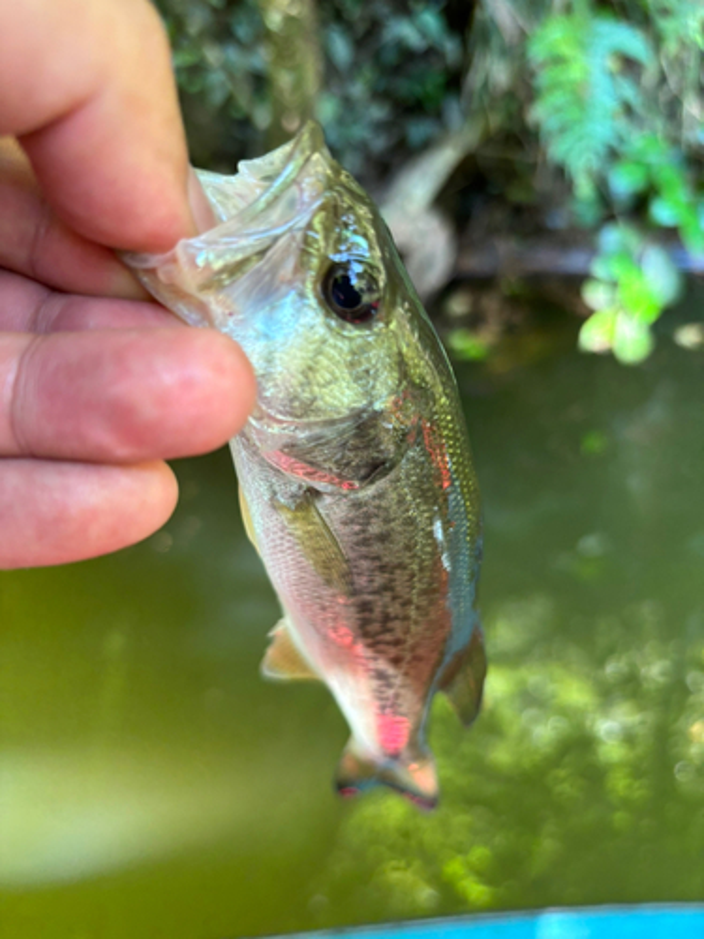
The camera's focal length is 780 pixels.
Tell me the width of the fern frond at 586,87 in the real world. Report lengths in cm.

17 cm

